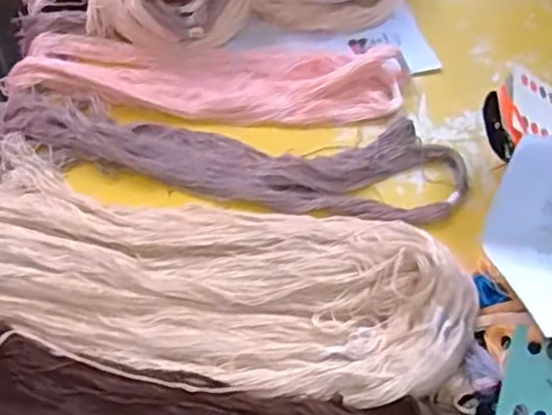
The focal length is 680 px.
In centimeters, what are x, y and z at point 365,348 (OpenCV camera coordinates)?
(7.2, 11.4, 56.7)

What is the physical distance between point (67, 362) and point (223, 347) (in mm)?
121

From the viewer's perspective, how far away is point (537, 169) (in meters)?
0.570

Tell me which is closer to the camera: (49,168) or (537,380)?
(537,380)

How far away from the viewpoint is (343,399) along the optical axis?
1.779 feet

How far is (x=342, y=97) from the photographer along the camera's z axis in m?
0.709

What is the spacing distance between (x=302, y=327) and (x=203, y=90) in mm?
267

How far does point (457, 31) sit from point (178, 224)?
1.351ft

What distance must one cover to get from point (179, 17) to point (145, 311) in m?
0.308

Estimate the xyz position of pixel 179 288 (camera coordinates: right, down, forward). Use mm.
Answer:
(-80, 66, 564)

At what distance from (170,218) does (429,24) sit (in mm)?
394

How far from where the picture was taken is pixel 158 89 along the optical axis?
0.679 metres

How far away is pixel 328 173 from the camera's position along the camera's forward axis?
656 millimetres

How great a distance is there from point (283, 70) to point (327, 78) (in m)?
0.049

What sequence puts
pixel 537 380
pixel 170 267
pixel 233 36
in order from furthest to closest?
pixel 233 36 → pixel 170 267 → pixel 537 380

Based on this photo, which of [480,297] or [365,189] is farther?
[365,189]

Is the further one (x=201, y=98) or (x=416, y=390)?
(x=201, y=98)

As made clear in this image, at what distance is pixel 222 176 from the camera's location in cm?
64.2

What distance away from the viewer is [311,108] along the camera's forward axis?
69.9 cm

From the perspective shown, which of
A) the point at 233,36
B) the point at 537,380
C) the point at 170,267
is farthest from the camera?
the point at 233,36

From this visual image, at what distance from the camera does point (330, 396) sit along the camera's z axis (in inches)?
21.44

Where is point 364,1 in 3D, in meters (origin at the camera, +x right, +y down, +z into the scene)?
(0.101, -0.235, 0.770)

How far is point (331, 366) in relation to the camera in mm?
556
